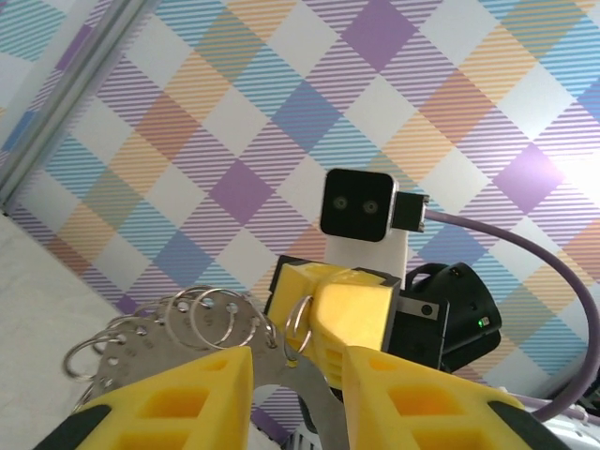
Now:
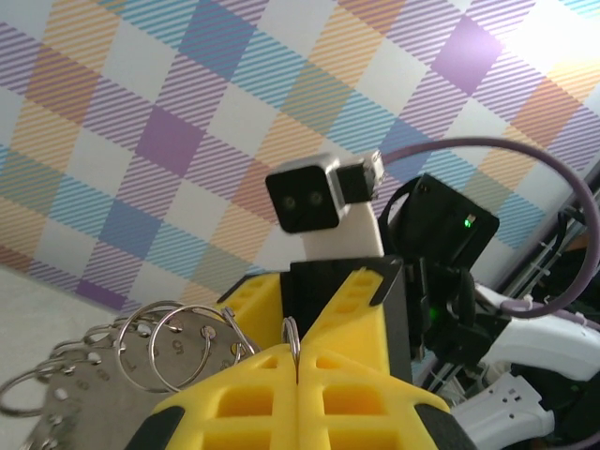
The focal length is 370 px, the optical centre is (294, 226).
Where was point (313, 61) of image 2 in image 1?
[385, 153]
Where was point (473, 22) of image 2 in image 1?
[539, 151]
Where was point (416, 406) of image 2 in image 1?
on the gripper
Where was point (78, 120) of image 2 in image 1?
[170, 156]
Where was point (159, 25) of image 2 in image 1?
[261, 96]
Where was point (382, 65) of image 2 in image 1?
[447, 169]
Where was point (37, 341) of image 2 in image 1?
[77, 342]
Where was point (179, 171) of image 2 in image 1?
[241, 219]
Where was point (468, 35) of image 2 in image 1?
[532, 160]
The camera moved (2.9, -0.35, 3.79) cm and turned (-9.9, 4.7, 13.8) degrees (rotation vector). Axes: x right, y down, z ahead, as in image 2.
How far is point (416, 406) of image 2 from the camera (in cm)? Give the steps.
Match in image 1: it moves with the camera, so can't triangulate
Depth by eye ~ 6.3 cm
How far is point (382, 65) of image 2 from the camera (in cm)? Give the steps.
Match in image 1: (447, 169)
Lens distortion: small
Corrected for the turn = (447, 169) rotated by (9.9, -4.7, -13.8) degrees = (394, 72)
Disparity in x = 394 - 382 = 12 px
Pixels from centre = 394 - 294 = 100 px
Depth = (focal length * move right - pixels from centre * move ahead) / disparity = (370 * 2.9 - 100 * 3.79) / 12 = (1073 - 379) / 12 = 694 / 12 = 57.8 cm
